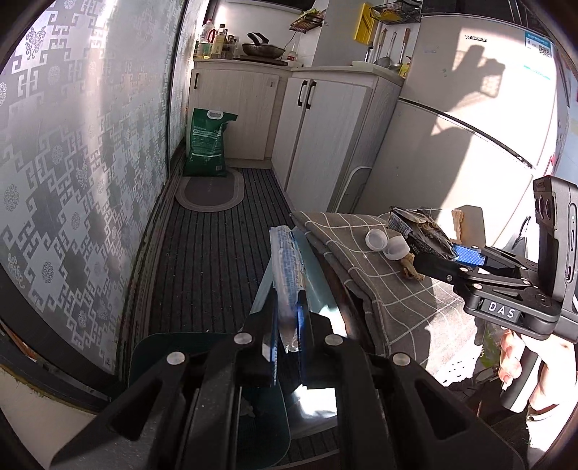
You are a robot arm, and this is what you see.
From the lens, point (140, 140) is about 0.500 m away.
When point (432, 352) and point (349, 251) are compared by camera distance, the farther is point (349, 251).
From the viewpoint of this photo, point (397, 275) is 0.258 m away.
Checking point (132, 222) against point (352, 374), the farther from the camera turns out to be point (132, 222).
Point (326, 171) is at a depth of 0.720 m.
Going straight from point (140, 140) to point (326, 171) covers 0.609 m.
